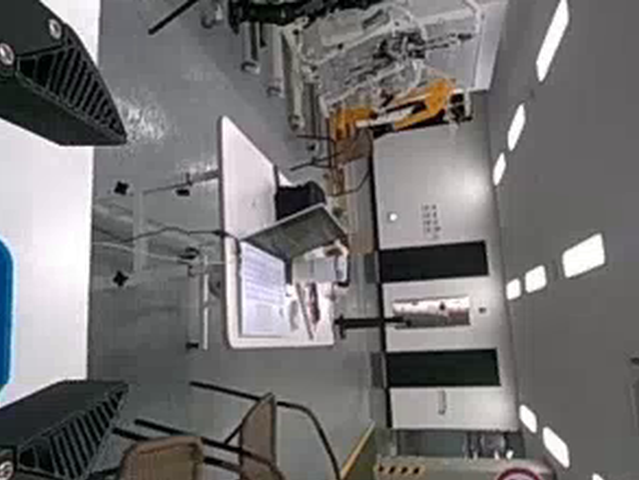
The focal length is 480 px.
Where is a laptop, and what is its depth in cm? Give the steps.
Pixel: (310, 230)
Edge pixels: (240, 328), (312, 206)
Size in pixels = sqrt((312 - 240)**2 + (328 - 206)**2) = 142 px
Real size ~ 35.3 cm
Distance = focal length * real size / size in pixels = 480 * 35.3 / 142 = 119.3 cm
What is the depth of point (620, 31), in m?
3.626
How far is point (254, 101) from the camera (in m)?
3.626
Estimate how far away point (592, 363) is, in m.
4.858
